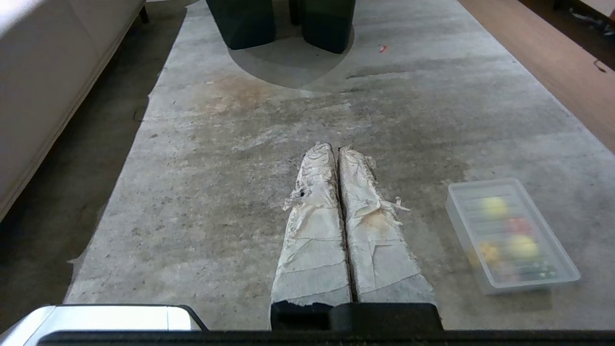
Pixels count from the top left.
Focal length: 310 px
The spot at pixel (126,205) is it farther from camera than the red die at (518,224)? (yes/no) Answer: yes
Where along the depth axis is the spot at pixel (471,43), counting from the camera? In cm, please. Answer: 135.2 cm
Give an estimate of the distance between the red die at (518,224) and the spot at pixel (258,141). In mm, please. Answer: 766 mm
